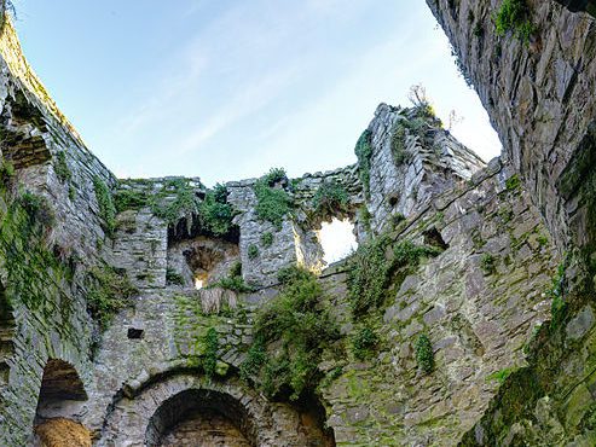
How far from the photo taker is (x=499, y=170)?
866 centimetres

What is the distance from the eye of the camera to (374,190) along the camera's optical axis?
14.4 m

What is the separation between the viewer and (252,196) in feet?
48.4

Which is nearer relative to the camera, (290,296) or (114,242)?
(290,296)

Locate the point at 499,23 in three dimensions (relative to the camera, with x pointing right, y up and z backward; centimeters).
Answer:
(136, 136, -466)

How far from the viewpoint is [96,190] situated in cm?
1253

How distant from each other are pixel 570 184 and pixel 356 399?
5463 mm

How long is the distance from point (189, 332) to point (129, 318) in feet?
3.36

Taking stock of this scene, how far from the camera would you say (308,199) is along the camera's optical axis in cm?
1511

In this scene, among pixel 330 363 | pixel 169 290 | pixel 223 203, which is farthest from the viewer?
pixel 223 203

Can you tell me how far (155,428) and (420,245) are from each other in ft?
15.4

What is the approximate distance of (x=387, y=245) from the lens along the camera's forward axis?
981 centimetres

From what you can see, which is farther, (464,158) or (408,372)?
(464,158)

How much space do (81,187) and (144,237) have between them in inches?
62.5

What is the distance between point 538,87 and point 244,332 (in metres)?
7.25

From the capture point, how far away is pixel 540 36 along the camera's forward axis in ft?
14.0

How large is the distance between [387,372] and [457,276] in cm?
156

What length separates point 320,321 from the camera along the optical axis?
9.66 m

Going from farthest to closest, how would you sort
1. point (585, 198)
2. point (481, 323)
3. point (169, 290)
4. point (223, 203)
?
point (223, 203) → point (169, 290) → point (481, 323) → point (585, 198)

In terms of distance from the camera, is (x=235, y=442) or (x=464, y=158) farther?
(x=464, y=158)

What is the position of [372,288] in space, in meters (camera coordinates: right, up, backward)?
(1.06, -0.92, -9.61)

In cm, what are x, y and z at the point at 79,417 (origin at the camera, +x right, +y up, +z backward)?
(-309, -275, -918)

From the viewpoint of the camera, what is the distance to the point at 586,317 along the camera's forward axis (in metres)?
3.56
